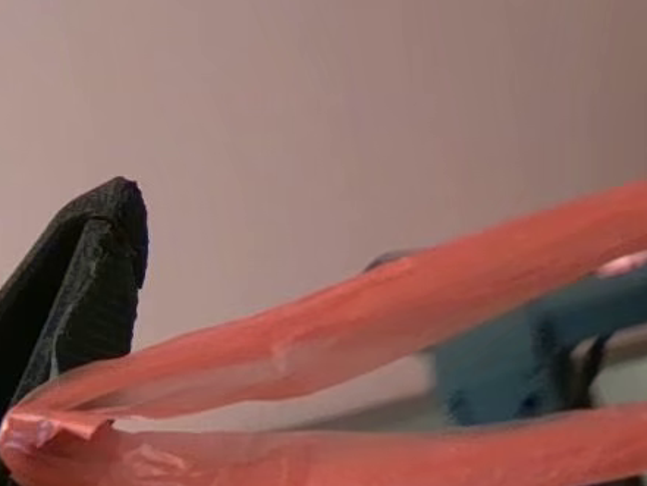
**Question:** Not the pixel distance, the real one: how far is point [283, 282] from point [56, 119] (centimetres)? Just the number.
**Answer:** 22.8

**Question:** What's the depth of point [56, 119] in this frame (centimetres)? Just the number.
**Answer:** 79.2

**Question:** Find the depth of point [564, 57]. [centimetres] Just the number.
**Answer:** 79.8

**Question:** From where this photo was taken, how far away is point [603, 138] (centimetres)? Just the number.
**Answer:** 81.6

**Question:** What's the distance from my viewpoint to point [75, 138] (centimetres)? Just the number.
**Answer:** 79.6

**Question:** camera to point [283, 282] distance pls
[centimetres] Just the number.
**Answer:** 83.9

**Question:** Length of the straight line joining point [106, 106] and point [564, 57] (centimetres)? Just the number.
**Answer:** 38.3

